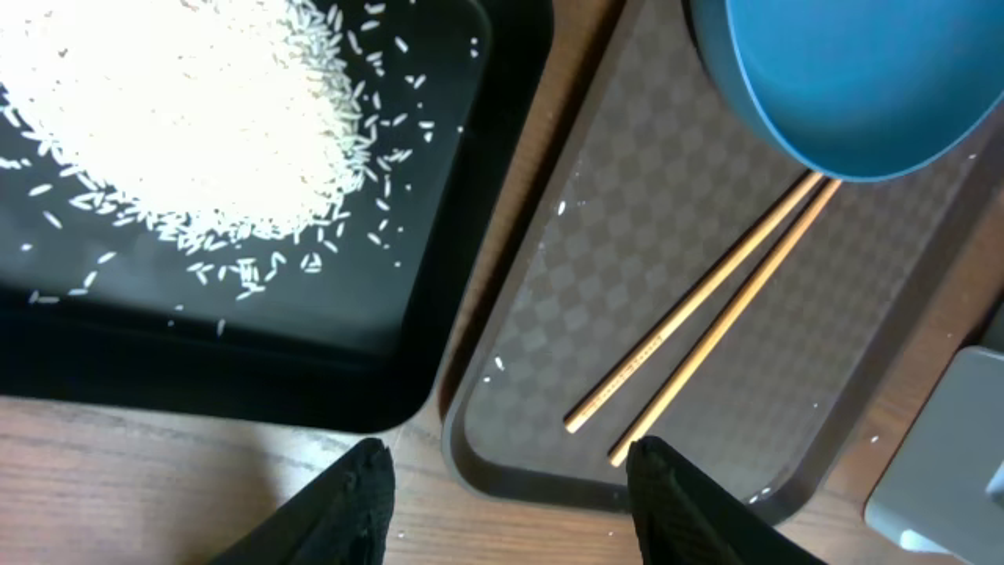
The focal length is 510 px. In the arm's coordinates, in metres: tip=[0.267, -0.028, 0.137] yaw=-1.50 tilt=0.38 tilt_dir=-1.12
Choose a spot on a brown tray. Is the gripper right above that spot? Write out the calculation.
Brown tray: at (667, 181)
Going straight down, the gripper lands at: (388, 261)
Error right in the picture ≈ 0.142 m
Error up in the picture ≈ 0.031 m
Picture right, in the arm's axes = (cos(yaw), sin(yaw)) = (cos(-1.50), sin(-1.50)) = (0.071, -0.997)
Picture up, in the arm's axes = (-sin(yaw), cos(yaw)) = (0.997, 0.071)
Move = error right · picture right + error up · picture up = 0.142 · (0.071, -0.997) + 0.031 · (0.997, 0.071) = (0.041, -0.139) m
Goal = tip + move = (0.267, -0.028) + (0.041, -0.139) = (0.308, -0.167) m
Distance to move = √(0.041² + (-0.139)²) = 0.145 m
Lined up (within 0.02 m)? 0.145 ≥ 0.02, so no
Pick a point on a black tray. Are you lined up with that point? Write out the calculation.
Black tray: at (322, 360)
Going straight down, the gripper lands at: (388, 261)
Error right in the picture ≈ -0.032 m
Error up in the picture ≈ -0.044 m
Picture right, in the arm's axes = (cos(yaw), sin(yaw)) = (cos(-1.50), sin(-1.50)) = (0.071, -0.997)
Picture up, in the arm's axes = (-sin(yaw), cos(yaw)) = (0.997, 0.071)
Move = error right · picture right + error up · picture up = -0.032 · (0.071, -0.997) + (-0.044) · (0.997, 0.071) = (-0.046, 0.029) m
Goal = tip + move = (0.267, -0.028) + (-0.046, 0.029) = (0.221, 0.001) m
Distance to move = √((-0.046)² + 0.029²) = 0.054 m
Lined up (within 0.02 m)? 0.054 ≥ 0.02, so no
